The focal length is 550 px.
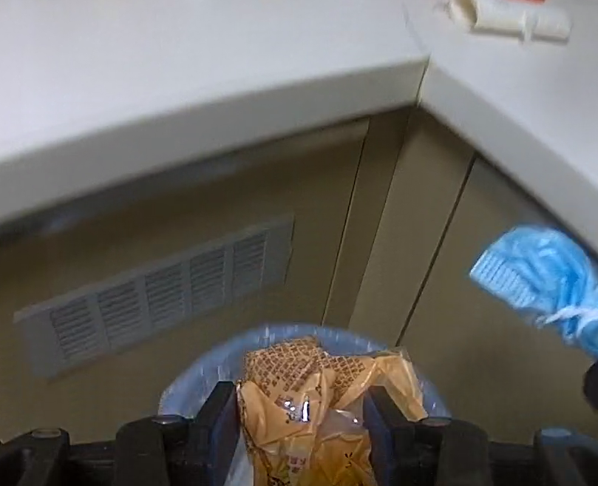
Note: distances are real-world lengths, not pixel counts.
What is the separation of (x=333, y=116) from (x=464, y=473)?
0.298m

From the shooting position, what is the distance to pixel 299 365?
15.3 cm

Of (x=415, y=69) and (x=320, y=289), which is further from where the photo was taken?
(x=320, y=289)

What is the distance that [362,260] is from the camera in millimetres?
545

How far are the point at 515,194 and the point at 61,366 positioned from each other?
0.359 meters

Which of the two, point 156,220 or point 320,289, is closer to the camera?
point 156,220

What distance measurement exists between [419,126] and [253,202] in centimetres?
14.8

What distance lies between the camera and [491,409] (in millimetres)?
449

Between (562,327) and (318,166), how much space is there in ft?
0.838

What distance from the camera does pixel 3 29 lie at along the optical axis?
346 millimetres

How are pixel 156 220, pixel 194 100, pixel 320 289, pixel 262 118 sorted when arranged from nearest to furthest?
1. pixel 194 100
2. pixel 262 118
3. pixel 156 220
4. pixel 320 289

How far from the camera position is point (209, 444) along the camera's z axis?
0.104 meters

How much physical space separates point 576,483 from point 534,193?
0.281 m

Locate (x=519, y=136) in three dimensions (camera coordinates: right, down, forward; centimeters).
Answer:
(13.7, -6.7, 32.1)

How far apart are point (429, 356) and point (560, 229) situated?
0.723ft

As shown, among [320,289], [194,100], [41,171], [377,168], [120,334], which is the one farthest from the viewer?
[320,289]

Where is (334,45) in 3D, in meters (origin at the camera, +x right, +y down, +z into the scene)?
(0.024, -0.135, 0.361)

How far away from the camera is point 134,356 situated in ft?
1.436

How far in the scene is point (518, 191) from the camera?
14.17 inches

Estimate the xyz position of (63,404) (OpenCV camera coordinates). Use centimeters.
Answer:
(-20.0, 13.5, 42.1)

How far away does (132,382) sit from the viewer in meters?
0.458

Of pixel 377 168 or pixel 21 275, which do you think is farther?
pixel 377 168

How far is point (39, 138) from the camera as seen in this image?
25.2cm
